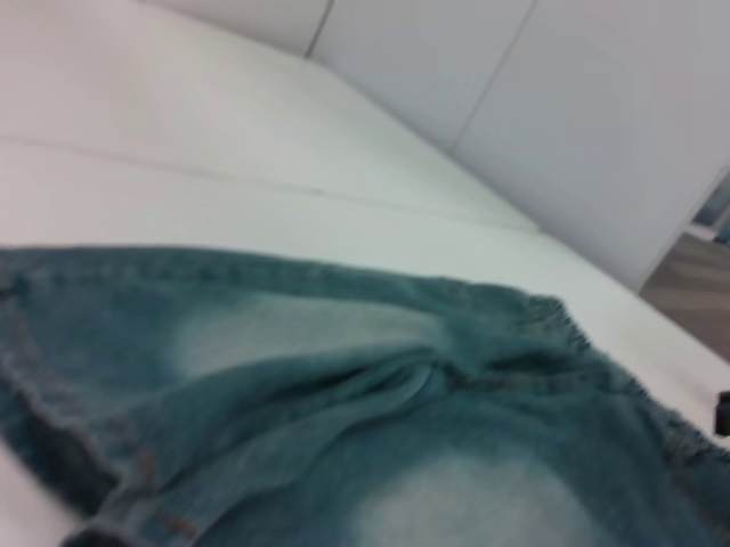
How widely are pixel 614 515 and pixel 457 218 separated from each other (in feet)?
1.65

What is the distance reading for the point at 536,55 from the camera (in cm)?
111.7

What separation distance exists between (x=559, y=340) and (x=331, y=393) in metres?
0.29

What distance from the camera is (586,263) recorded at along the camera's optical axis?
3.224 feet

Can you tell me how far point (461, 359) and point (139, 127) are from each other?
357 millimetres

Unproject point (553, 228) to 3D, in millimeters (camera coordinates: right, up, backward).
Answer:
(305, 77, -1084)

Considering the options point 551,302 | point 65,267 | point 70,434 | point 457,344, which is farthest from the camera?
point 551,302

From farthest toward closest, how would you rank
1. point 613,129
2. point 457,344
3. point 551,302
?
point 613,129 > point 551,302 > point 457,344

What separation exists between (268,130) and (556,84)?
521 millimetres

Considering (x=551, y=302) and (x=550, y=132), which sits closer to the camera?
(x=551, y=302)

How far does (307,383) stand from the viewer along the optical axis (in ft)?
1.14

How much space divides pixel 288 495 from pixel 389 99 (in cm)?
109.5

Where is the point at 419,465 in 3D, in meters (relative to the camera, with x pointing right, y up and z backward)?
(0.032, -0.098, -0.363)

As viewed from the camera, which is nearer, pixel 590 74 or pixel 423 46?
pixel 590 74

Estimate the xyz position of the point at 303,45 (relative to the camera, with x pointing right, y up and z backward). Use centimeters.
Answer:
(-10.6, 46.0, -137.8)

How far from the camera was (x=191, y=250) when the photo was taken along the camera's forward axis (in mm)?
439

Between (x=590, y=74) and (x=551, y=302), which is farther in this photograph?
(x=590, y=74)

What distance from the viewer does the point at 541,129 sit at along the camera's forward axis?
43.56 inches

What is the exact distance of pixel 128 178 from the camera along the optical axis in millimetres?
510

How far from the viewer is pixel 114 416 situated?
25.8 cm

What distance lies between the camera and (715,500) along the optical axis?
0.47 meters

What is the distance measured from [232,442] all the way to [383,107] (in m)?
1.09

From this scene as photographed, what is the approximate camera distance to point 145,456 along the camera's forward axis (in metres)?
0.26
